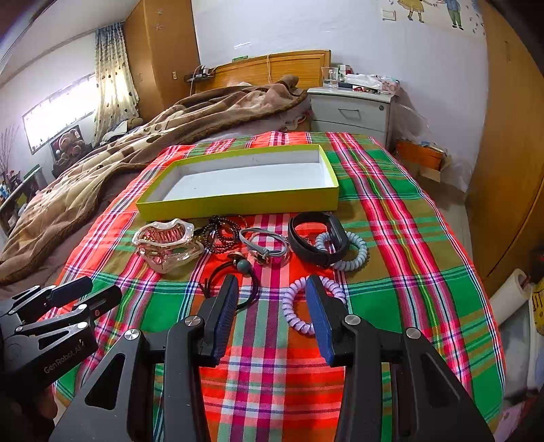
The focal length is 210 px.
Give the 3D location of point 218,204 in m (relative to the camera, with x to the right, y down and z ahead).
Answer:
(-0.064, -0.029, 0.252)

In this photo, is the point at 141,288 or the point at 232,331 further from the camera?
the point at 141,288

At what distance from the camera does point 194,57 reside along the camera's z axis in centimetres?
157.0

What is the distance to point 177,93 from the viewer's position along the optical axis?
165.9 cm

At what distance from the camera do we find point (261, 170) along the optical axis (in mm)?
351

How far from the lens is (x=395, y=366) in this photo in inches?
2.34

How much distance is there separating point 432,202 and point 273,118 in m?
0.740

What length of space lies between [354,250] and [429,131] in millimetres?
1296

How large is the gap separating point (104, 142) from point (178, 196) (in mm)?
2308

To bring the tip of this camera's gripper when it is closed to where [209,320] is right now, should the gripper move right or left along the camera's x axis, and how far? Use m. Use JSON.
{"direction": "left", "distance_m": 0.026}

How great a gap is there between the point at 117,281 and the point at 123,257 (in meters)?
0.042

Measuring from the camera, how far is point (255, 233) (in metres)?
0.241

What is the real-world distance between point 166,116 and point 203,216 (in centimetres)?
135.7

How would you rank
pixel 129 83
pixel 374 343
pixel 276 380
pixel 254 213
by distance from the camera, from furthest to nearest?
pixel 129 83, pixel 254 213, pixel 276 380, pixel 374 343

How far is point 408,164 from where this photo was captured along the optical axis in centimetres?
95.0

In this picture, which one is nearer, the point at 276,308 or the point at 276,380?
the point at 276,380

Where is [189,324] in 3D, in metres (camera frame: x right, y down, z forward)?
(-0.032, 0.038, 0.073)

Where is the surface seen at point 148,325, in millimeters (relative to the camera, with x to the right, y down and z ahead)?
(-115, 91, 158)

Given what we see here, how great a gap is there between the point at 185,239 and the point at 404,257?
0.226m

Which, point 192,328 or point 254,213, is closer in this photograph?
point 192,328

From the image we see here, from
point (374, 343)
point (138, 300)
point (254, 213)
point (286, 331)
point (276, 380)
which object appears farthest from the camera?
point (254, 213)

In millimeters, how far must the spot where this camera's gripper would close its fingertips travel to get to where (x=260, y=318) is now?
49

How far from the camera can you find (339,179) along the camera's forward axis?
0.308 metres

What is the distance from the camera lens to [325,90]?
0.815m

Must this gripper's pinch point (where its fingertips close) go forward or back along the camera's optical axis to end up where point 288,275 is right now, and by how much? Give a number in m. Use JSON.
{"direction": "forward", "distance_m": 0.062}

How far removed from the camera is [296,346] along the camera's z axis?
139mm

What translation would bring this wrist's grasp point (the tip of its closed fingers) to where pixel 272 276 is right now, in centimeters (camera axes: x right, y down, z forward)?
(0.1, 0.8, 6.5)
